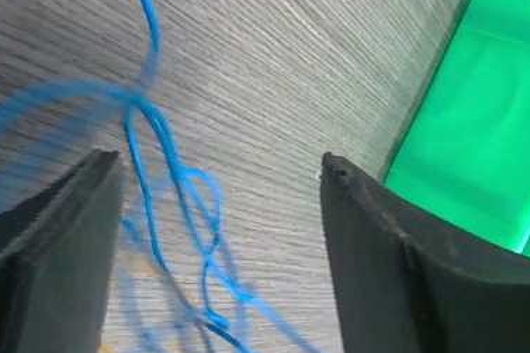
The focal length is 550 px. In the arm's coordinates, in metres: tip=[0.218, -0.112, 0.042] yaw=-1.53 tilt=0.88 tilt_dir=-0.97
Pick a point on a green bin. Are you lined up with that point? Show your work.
Green bin: at (512, 125)
Spot straight below the gripper: (149, 129)
Gap right in the picture: about 0.188 m
Gap up in the picture: about -0.052 m
Picture right, in the arm's axes = (cos(yaw), sin(yaw)) = (cos(-1.53), sin(-1.53)) = (0.041, -0.999)
Picture up, in the arm's axes = (-sin(yaw), cos(yaw)) = (0.999, 0.041)
Move = gap right * picture right + gap up * picture up = 0.188 * (0.041, -0.999) + (-0.052) * (0.999, 0.041) = (-0.044, -0.190) m
Goal = tip + move = (0.218, -0.112) + (-0.044, -0.190) = (0.174, -0.302) m
Length of the move = sqrt((-0.044)^2 + (-0.190)^2) = 0.195 m
Lined up (within 0.02 m)? 0.195 >= 0.02, so no
